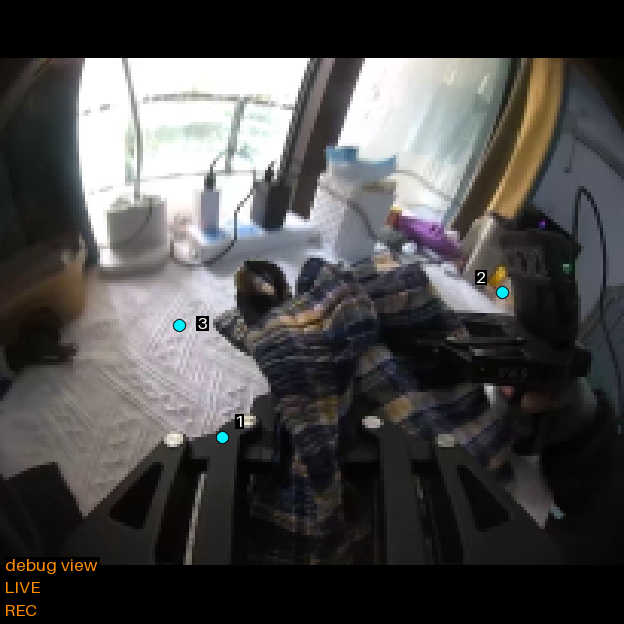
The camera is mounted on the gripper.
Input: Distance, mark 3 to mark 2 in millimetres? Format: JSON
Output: {"value_mm": 546}
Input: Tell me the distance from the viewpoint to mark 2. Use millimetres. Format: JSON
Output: {"value_mm": 375}
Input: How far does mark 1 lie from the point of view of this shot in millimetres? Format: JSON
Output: {"value_mm": 70}
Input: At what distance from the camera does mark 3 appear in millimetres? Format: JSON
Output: {"value_mm": 195}
